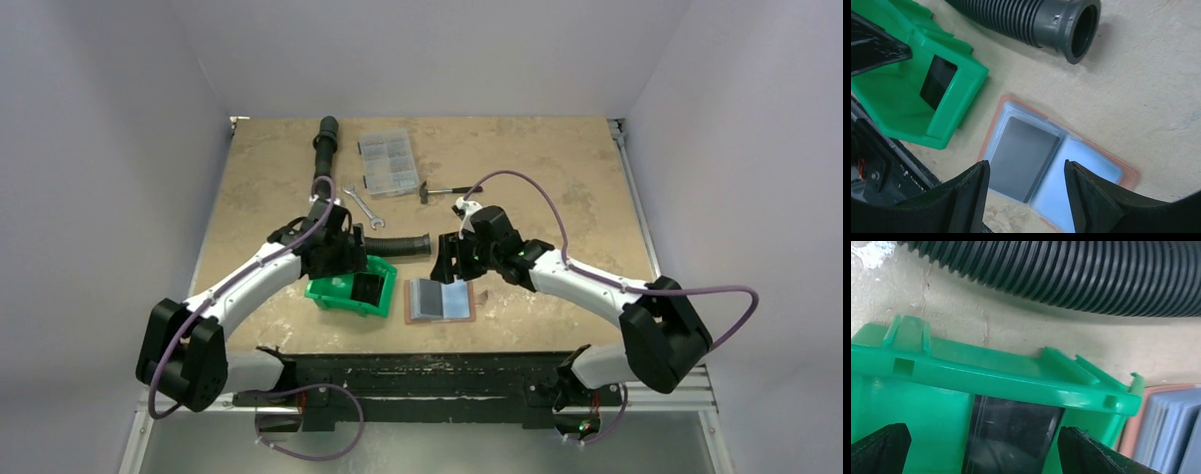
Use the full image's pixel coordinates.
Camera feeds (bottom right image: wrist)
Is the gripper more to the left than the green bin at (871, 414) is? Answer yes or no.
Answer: No.
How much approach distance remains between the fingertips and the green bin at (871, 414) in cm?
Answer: 3.4 centimeters.
